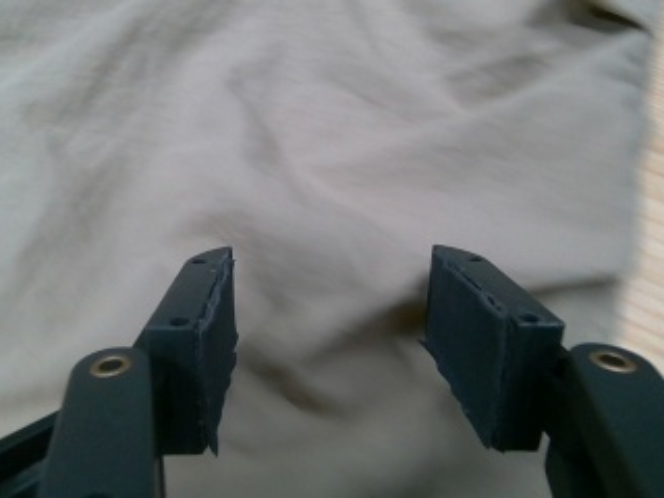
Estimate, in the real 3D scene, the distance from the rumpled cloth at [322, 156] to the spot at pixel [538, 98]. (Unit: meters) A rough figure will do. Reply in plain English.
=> From the rumpled cloth at [322, 156] to the spot at pixel [538, 98] it is 0.08 metres.
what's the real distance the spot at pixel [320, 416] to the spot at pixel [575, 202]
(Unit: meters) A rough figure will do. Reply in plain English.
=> The 3D distance between the spot at pixel [320, 416] and the spot at pixel [575, 202] comes to 0.10 metres.
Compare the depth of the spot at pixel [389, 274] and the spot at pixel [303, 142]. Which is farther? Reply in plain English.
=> When the spot at pixel [389, 274] and the spot at pixel [303, 142] are compared by camera distance, the farther is the spot at pixel [303, 142].
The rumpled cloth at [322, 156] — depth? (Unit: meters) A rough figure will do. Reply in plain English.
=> The distance between the lens and the rumpled cloth at [322, 156] is 0.16 metres.
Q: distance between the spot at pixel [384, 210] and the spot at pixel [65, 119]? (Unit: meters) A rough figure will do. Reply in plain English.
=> A string stretched from the spot at pixel [384, 210] to the spot at pixel [65, 119] would measure 0.12 metres.
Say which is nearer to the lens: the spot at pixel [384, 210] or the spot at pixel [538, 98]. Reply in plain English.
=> The nearer to the camera, of the spot at pixel [384, 210] and the spot at pixel [538, 98], is the spot at pixel [384, 210].
